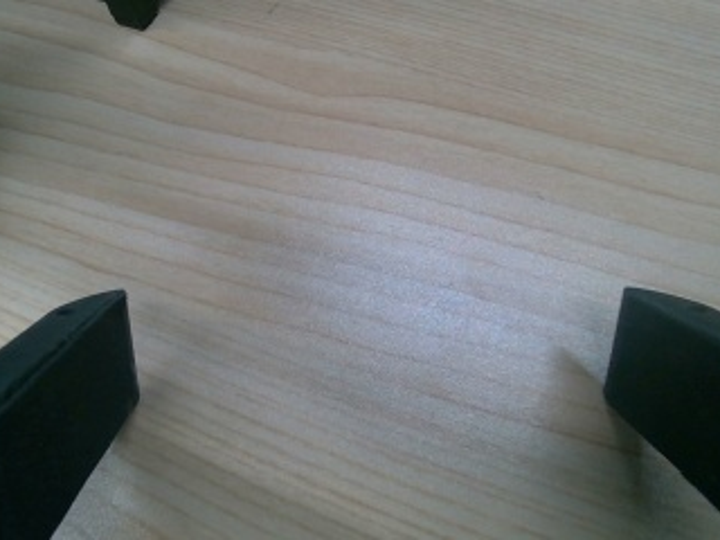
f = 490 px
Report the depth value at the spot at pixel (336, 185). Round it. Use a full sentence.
The spot at pixel (336, 185) appears at a camera distance of 5 inches.

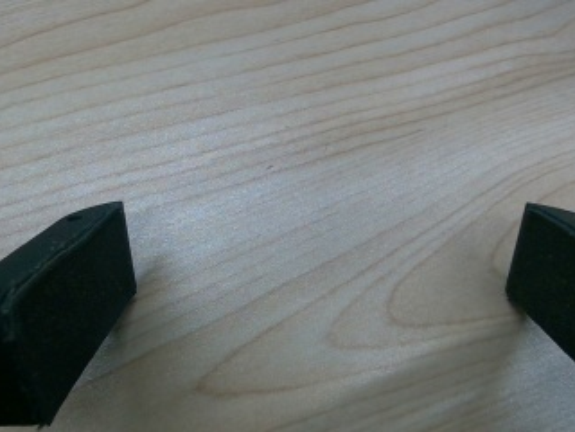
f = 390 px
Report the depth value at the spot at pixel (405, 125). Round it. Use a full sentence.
The spot at pixel (405, 125) appears at a camera distance of 5 inches.

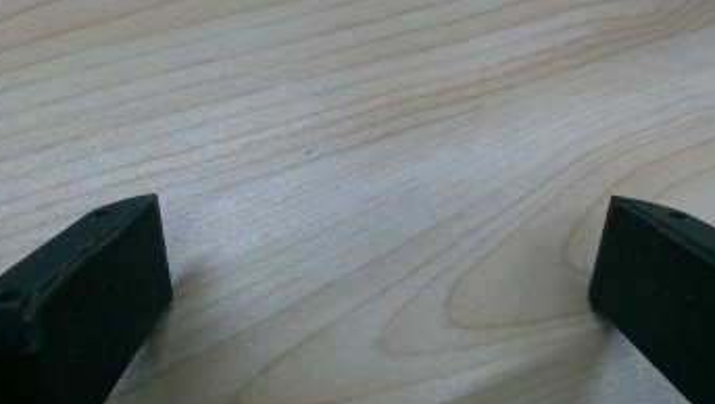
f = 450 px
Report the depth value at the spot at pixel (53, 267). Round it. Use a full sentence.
The spot at pixel (53, 267) appears at a camera distance of 2 inches.

